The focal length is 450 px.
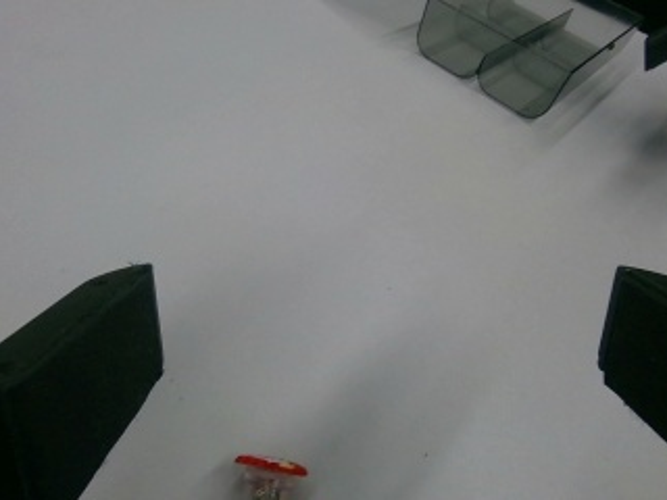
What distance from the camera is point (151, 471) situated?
0.521ft

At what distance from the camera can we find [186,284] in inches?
8.08

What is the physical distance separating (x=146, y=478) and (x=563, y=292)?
215 millimetres

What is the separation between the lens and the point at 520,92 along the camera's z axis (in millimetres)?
330

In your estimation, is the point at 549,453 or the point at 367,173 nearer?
the point at 549,453

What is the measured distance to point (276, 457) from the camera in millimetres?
169

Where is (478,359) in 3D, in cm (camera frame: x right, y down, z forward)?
(6.7, 5.1, 20.8)

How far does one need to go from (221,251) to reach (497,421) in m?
0.146

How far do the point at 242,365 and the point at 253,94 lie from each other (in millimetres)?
187

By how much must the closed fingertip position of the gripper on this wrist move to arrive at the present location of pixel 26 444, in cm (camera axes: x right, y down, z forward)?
(-5.0, 1.7, -5.7)

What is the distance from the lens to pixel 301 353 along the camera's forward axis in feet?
0.641

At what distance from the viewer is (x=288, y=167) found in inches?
10.34

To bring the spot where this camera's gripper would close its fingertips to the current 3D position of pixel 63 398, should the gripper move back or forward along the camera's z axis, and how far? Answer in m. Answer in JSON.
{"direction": "back", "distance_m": 0.051}

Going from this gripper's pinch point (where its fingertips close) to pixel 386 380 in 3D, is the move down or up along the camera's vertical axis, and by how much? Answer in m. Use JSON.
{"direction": "down", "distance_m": 0.049}

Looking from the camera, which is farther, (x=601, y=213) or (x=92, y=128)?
(x=601, y=213)

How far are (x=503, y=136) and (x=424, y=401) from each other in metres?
0.213

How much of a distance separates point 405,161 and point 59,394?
25.0 centimetres

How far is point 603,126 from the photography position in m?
0.357

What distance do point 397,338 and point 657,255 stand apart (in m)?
0.187

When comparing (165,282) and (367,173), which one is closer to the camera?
(165,282)

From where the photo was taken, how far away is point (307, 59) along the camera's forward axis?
0.335 meters

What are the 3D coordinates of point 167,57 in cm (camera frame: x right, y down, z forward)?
(-11.2, -13.0, 30.6)

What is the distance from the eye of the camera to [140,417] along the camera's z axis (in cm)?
16.8

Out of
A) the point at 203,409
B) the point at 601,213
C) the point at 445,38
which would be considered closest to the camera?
the point at 203,409

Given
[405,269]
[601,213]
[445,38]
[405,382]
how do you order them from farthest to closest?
[445,38]
[601,213]
[405,269]
[405,382]

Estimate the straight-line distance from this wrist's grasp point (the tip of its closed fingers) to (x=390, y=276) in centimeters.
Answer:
11.6

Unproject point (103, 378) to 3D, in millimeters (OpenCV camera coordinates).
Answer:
(-36, 20, 71)
